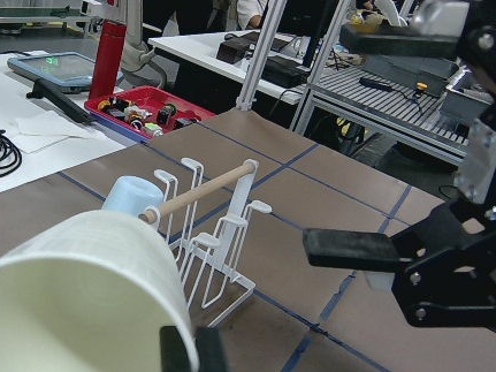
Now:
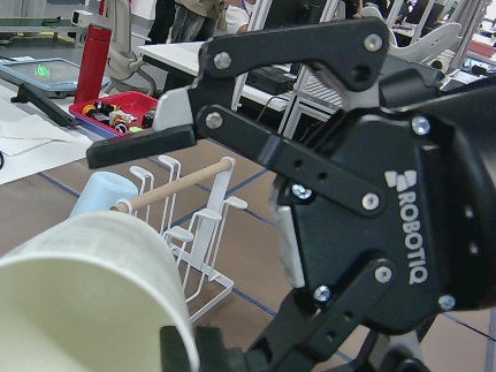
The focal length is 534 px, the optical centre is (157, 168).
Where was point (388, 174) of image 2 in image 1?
moved
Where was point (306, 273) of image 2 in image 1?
moved
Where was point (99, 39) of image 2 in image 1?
[114, 35]
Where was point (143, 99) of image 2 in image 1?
[157, 94]
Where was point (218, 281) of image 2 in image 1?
[239, 283]
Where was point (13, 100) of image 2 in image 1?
[28, 96]
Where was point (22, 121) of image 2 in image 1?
[38, 117]
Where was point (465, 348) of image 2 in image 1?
[486, 349]
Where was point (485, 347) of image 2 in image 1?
out of view
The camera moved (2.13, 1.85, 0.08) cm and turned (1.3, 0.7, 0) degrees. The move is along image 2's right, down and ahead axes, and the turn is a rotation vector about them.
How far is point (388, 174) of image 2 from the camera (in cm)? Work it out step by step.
Match in image 1: it moved, so can't triangulate
Depth ≈ 17.8 cm
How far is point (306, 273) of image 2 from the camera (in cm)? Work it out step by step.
Match in image 1: it moved, so can't triangulate
Depth ≈ 18.6 cm
